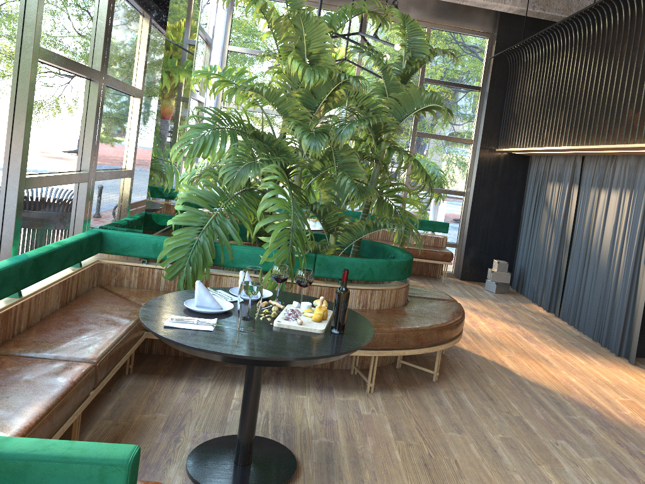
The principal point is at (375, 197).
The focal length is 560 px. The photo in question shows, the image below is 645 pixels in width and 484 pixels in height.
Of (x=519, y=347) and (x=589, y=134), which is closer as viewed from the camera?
(x=519, y=347)

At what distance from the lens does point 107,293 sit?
12.1 feet

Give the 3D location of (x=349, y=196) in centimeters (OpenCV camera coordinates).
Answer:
(-19, 0, 407)

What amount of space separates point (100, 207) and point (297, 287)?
151cm

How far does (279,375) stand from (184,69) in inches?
102

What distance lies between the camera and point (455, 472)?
9.68 ft

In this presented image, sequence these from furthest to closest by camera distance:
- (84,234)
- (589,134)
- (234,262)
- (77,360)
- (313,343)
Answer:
(589,134), (234,262), (84,234), (77,360), (313,343)

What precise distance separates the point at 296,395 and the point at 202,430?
2.44ft

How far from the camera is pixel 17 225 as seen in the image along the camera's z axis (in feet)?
9.75

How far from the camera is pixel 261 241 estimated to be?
504 centimetres

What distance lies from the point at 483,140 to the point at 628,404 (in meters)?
4.83

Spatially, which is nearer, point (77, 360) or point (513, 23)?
point (77, 360)

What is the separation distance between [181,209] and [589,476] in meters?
3.03

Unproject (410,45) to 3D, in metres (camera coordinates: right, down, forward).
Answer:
(0.30, -1.33, 4.88)

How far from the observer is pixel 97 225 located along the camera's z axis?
3.98m

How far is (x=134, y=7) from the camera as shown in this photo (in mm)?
3904

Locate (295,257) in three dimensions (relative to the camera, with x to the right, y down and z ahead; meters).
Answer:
(-0.55, 0.41, 3.84)

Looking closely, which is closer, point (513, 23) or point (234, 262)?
point (234, 262)

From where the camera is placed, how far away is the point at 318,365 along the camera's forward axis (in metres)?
4.15

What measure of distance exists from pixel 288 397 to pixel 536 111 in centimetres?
511

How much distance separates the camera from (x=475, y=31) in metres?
8.48

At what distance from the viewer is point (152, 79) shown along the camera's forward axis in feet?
13.0

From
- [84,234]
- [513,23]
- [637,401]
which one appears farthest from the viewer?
[513,23]
